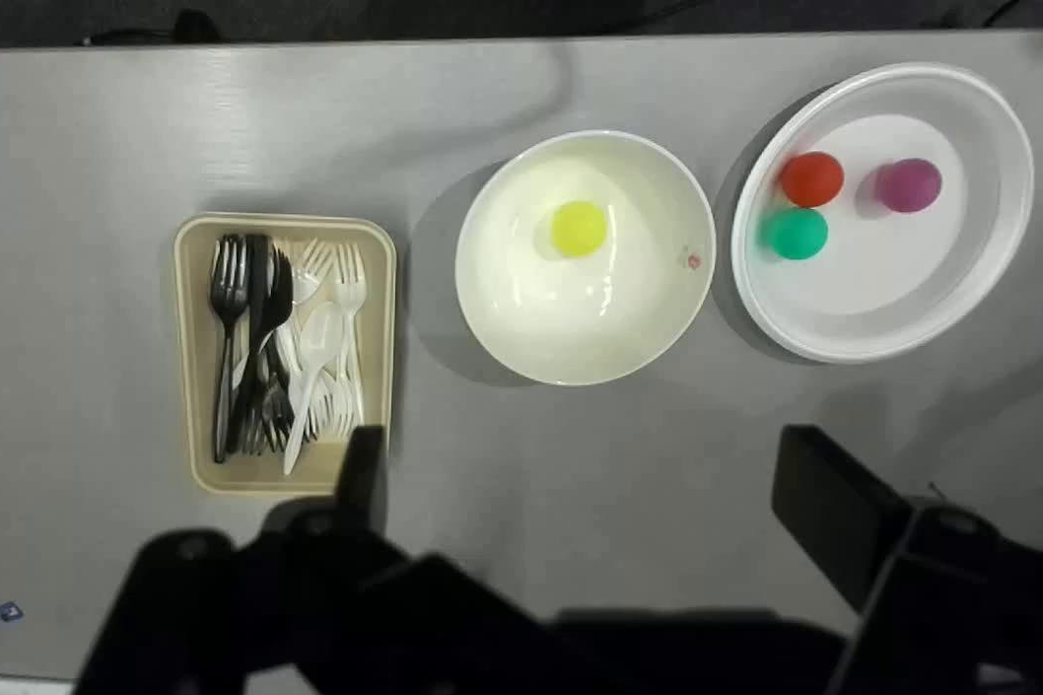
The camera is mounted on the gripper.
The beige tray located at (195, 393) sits 54 centimeters from the camera.
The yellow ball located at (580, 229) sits 52 centimeters from the camera.
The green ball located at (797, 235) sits 54 centimeters from the camera.
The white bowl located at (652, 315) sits 54 centimeters from the camera.
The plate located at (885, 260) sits 58 centimeters from the camera.
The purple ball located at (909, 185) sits 53 centimeters from the camera.
